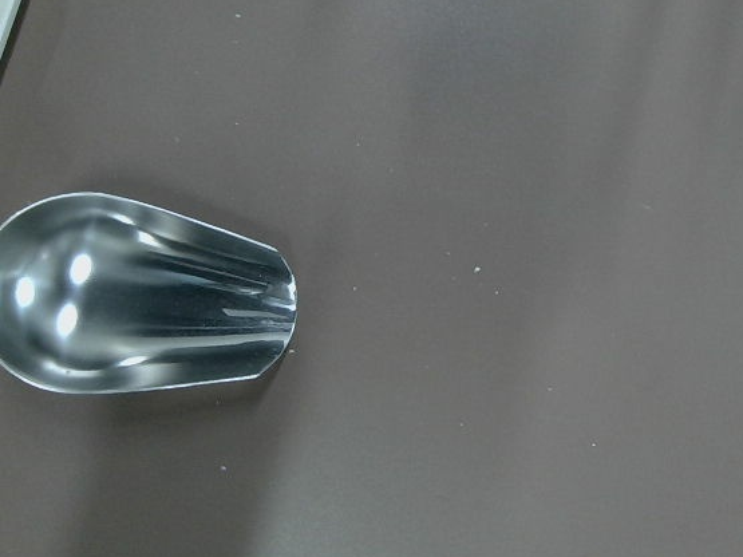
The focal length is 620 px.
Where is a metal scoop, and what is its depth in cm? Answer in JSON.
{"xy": [133, 293], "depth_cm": 32.1}
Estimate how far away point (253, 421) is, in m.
0.341
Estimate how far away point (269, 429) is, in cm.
34.1
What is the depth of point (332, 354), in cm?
34.8
